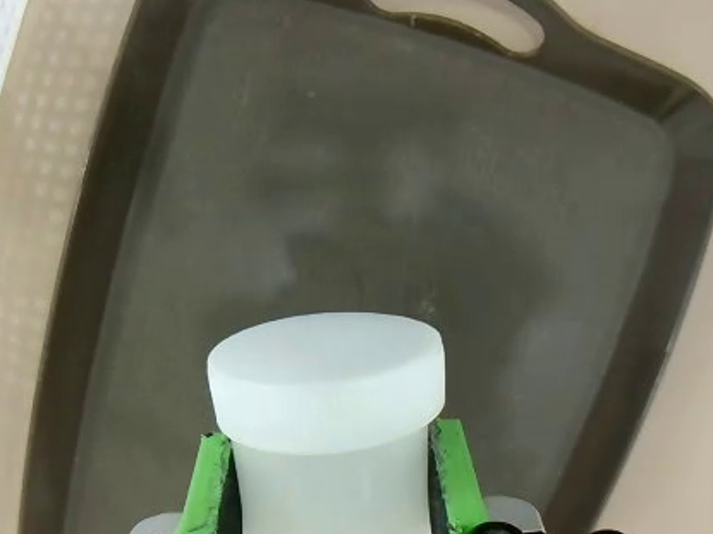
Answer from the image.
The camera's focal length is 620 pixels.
Please tell me the depth of the surface at <677, 109> as seen from the camera.
approximately 0.264 m
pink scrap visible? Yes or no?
no
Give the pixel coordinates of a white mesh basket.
There isn't a white mesh basket in this view.
Straight-line distance, the tray at pixel <463, 191> to the surface at <291, 163>?
approximately 0.081 m
